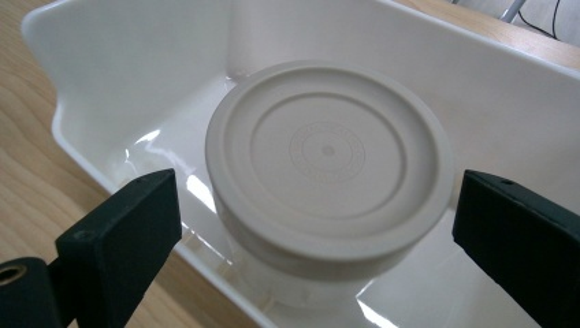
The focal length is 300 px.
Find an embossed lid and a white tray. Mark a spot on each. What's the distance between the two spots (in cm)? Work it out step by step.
Embossed lid: pixel (328, 152), depth ≈ 10.0 cm
White tray: pixel (144, 59), depth ≈ 17.5 cm
Gap in the image plane ≈ 11.5 cm
Depth gap = 17.5 − 10.0 = 7.5 cm
Distance = √(gap in the image plane² + depth gap²) = √(11.5² + 7.5²) = 13.7 cm
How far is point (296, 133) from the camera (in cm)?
10.3
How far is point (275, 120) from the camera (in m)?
0.105
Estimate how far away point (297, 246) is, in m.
0.075
